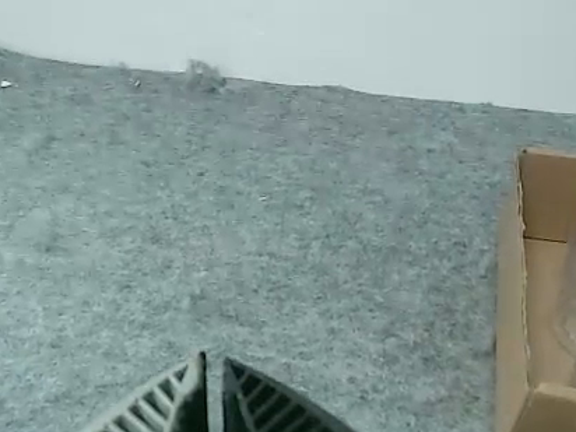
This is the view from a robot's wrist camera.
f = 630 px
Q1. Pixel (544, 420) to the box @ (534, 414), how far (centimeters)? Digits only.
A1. 0.3

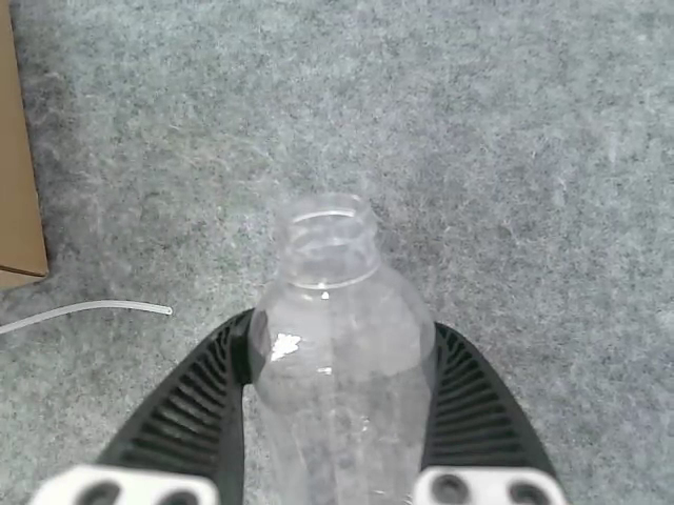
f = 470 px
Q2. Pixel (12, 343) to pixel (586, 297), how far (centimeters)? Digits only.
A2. 25.8

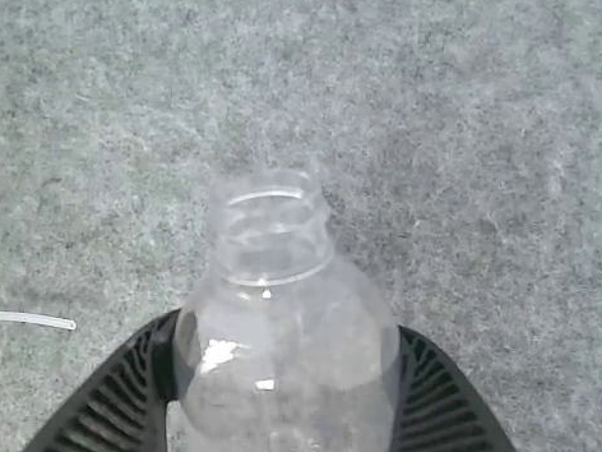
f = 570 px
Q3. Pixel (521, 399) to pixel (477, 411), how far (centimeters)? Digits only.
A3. 11.0

